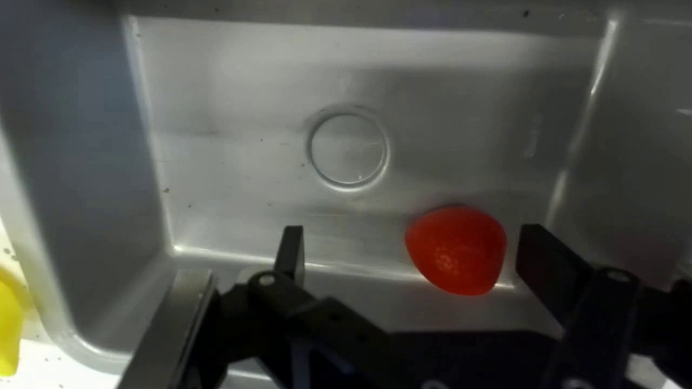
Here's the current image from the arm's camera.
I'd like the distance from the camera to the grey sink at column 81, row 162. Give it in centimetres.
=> 17.6
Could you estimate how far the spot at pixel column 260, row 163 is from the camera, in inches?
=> 8.3
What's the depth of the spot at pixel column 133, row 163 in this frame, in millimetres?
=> 206
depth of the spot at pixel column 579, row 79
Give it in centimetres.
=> 17.0
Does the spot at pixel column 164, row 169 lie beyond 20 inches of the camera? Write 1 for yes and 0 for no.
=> 0
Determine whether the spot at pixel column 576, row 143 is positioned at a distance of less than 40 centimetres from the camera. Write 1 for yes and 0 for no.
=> 1
